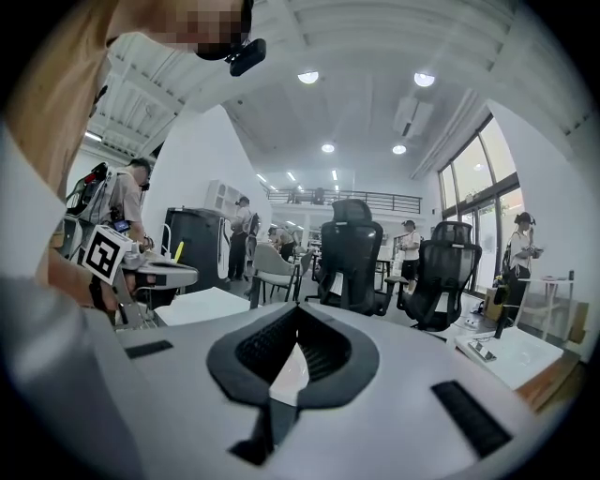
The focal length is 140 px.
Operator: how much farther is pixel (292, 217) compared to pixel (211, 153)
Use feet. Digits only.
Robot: 11.6
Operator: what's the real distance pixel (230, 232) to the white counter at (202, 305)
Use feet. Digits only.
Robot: 4.4
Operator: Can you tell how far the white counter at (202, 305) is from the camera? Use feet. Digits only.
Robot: 1.8
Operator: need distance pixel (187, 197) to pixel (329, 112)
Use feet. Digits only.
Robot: 15.8
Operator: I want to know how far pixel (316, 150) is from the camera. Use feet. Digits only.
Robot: 17.8
